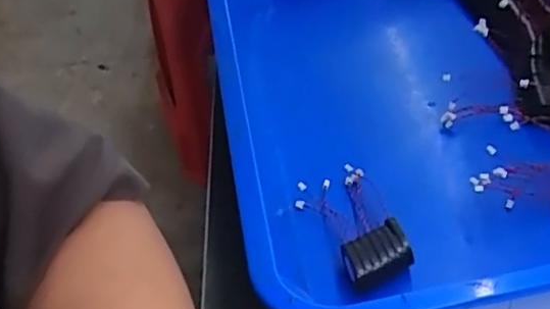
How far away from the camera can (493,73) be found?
0.438m

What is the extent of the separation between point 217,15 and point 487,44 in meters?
0.185

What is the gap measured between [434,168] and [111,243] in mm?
208

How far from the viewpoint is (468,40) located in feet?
1.534

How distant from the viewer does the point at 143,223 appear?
0.330 meters

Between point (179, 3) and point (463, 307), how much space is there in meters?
0.998

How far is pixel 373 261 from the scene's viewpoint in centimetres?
32.9

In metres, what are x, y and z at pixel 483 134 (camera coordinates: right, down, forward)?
(0.129, -0.013, 0.401)

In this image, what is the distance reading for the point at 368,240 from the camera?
345 millimetres

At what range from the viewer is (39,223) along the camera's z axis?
0.965ft

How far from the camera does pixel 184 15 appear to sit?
1228 millimetres

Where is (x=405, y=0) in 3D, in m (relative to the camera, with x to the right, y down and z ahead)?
(0.106, -0.123, 0.540)

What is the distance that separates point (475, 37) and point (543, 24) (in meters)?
0.047

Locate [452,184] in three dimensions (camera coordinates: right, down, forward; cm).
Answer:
(10.8, 1.8, 39.5)

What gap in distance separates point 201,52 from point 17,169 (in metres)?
0.963

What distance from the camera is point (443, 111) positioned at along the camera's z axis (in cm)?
43.4

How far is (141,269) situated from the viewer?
0.307 m

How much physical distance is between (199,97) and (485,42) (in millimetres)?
873
